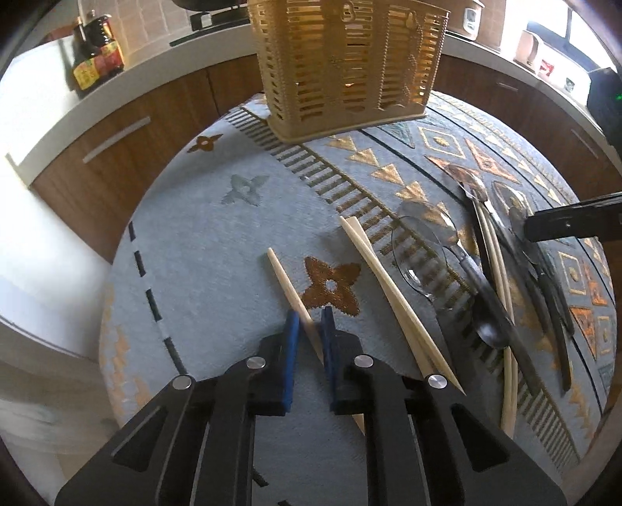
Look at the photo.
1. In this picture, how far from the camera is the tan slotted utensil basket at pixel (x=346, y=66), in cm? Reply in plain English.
The camera sees the tan slotted utensil basket at pixel (x=346, y=66) at a depth of 15.0 centimeters.
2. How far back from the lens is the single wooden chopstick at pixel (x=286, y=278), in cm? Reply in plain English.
The camera's distance to the single wooden chopstick at pixel (x=286, y=278) comes out to 14.0 centimeters.
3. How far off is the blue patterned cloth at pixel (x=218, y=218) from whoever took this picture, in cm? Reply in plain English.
Along the camera's viewing axis, the blue patterned cloth at pixel (x=218, y=218) is 16.7 centimeters out.
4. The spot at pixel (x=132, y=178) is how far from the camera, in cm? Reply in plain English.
From where the picture was taken, the spot at pixel (x=132, y=178) is about 32.2 centimeters away.
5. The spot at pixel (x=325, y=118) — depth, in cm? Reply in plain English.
The distance between the lens and the spot at pixel (x=325, y=118) is 19.2 centimeters.
